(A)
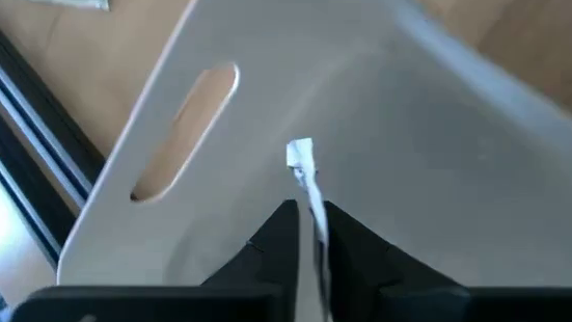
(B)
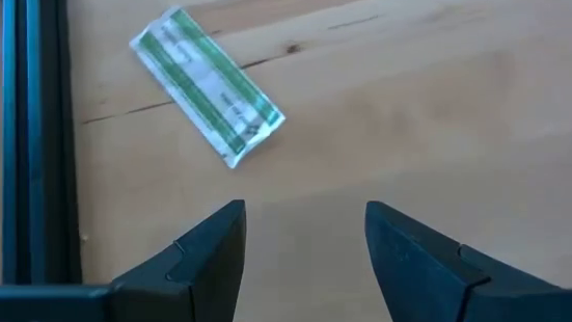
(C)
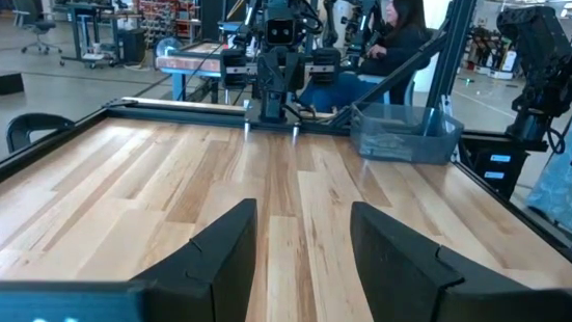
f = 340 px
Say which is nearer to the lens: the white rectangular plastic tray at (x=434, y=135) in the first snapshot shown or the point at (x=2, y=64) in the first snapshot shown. white rectangular plastic tray at (x=434, y=135) in the first snapshot shown
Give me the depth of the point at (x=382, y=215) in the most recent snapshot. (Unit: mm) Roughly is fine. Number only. 95
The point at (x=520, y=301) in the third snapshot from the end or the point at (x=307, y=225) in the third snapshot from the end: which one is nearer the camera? point at (x=520, y=301) in the third snapshot from the end
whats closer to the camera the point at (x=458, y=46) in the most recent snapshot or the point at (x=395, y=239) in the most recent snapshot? point at (x=395, y=239) in the most recent snapshot
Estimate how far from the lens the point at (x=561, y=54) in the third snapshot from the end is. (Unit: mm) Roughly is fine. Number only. 112
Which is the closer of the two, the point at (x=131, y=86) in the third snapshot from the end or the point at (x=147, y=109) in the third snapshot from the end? point at (x=147, y=109) in the third snapshot from the end
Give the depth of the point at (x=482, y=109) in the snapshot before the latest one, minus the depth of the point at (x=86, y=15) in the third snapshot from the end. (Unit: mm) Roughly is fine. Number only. -55
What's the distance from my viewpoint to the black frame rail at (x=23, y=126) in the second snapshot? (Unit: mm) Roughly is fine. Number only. 152
